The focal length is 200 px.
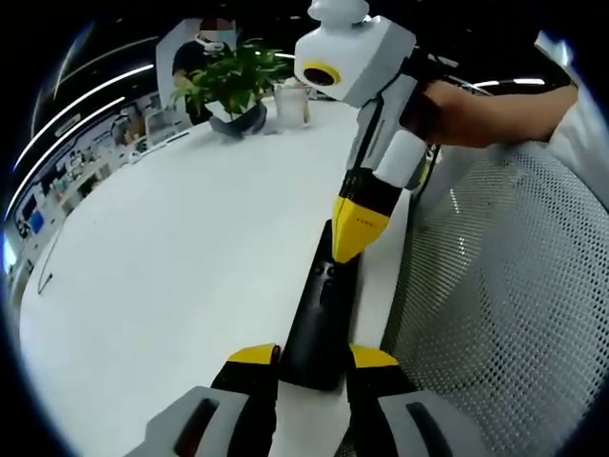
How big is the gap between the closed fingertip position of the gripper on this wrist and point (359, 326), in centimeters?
3.9

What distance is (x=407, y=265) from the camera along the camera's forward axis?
200mm

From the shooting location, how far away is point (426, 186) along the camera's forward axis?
0.781 feet

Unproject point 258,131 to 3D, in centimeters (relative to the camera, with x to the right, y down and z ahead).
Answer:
(-17.1, -34.5, 51.7)

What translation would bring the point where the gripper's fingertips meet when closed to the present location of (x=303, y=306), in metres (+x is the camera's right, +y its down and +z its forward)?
(-0.006, -0.009, 0.013)

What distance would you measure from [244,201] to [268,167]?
111 millimetres

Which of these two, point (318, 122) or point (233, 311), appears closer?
point (233, 311)

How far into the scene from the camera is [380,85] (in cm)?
9.3

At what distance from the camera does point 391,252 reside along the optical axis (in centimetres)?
19.0

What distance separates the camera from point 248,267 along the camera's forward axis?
0.180 metres

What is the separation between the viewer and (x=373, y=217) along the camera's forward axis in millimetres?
117

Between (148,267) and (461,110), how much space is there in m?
0.328

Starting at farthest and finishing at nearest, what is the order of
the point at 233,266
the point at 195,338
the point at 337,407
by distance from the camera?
the point at 233,266 > the point at 195,338 > the point at 337,407

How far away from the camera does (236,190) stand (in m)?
0.278

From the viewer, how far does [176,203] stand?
265mm

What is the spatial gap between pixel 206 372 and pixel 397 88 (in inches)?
8.95

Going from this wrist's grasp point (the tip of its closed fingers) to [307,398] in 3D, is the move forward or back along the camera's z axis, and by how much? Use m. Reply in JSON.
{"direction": "back", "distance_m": 0.021}

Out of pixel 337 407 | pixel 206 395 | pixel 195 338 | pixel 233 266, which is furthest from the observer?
pixel 233 266

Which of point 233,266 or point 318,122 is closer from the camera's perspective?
point 233,266

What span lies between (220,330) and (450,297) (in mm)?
180

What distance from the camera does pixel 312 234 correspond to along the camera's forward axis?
209mm

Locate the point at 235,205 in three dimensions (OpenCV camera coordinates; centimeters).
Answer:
(-10.7, -5.6, 25.1)

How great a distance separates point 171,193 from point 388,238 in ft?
1.186

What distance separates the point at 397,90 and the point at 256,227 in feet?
0.619

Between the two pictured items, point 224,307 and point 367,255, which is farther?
point 367,255

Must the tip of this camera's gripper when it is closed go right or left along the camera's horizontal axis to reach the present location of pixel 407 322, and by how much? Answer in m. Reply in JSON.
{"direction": "right", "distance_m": 0.082}

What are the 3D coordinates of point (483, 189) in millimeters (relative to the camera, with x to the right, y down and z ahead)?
(155, -52, 131)
